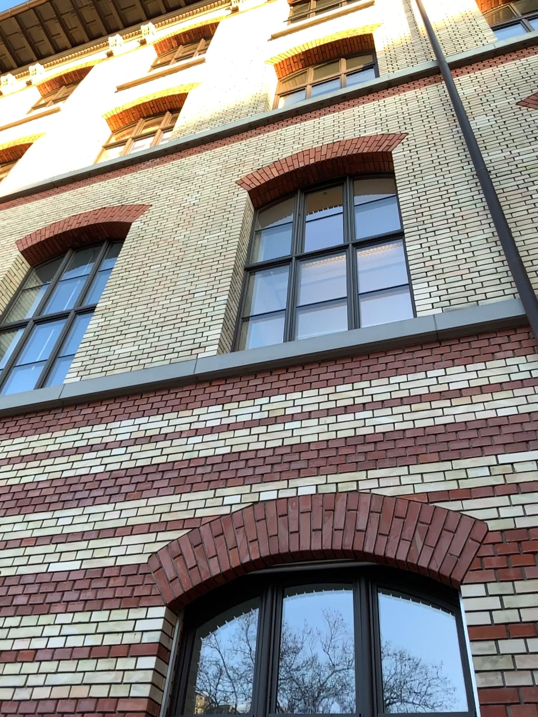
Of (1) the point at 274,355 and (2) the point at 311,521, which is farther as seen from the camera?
(1) the point at 274,355

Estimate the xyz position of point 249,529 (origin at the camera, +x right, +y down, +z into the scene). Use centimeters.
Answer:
(-12, 112, 376)

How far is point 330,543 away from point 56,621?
1788 millimetres

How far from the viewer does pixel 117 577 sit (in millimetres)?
3803

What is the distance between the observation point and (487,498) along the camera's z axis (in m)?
3.37

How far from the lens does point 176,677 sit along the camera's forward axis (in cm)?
359

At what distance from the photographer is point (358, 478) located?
3770 mm

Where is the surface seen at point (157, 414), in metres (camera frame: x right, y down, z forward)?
(-0.90, 0.51, 4.82)

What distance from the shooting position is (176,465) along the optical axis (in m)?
4.35

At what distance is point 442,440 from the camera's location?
3754mm

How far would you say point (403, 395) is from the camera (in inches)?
162

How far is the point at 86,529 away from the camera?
13.7ft

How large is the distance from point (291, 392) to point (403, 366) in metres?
0.85

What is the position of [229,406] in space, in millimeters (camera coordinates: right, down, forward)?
(-293, 420, 4590)

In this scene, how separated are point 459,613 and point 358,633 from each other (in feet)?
1.85

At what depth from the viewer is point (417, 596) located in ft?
11.1

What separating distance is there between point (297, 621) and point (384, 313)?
251 centimetres

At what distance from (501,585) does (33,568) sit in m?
3.00

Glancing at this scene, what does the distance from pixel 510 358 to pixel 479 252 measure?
1324 millimetres
